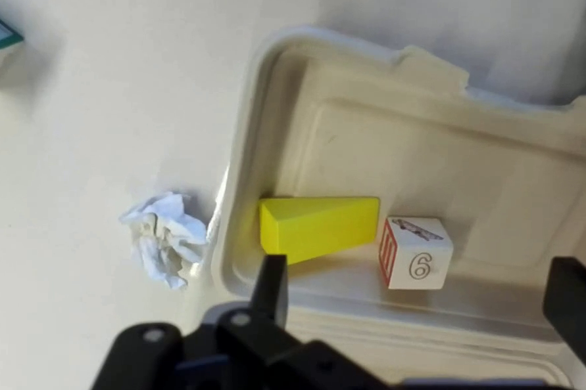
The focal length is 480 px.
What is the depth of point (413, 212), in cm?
27.4
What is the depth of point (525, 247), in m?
0.294
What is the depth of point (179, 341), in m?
0.108
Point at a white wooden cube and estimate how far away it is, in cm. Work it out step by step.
Pixel: (416, 245)
Opposite edges: (379, 252), (452, 254)
Span in the image = √((452 - 379)² + (254 - 252)²) = 73 px
Physical span ≈ 4.0 cm
Distance = focal length × physical span / span in the image = 480 × 4.0 / 73 = 26.3 cm
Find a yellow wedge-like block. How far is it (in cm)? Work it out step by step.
Pixel: (311, 227)
Opposite edges: (260, 230), (375, 230)
Span in the image = 375 - 260 = 115 px
Physical span ≈ 6.4 cm
Distance = focal length × physical span / span in the image = 480 × 6.4 / 115 = 26.7 cm
